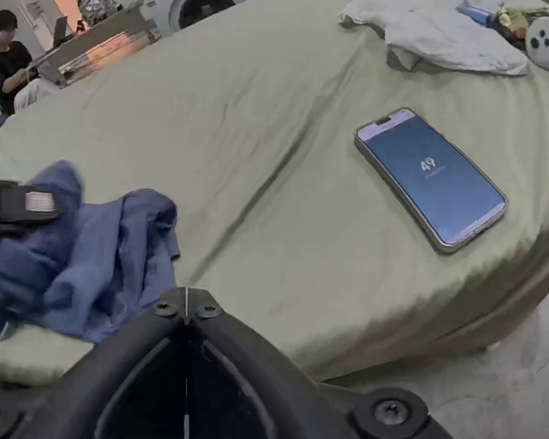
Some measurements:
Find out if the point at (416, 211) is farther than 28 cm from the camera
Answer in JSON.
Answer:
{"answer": false}
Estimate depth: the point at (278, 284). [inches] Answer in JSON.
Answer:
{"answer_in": 8.7}
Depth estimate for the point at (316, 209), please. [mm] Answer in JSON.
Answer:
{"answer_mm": 254}
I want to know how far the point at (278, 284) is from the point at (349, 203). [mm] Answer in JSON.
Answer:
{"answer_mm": 89}
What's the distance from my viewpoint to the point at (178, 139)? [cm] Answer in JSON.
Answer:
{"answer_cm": 38.0}
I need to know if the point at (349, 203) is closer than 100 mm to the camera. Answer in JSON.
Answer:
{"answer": false}
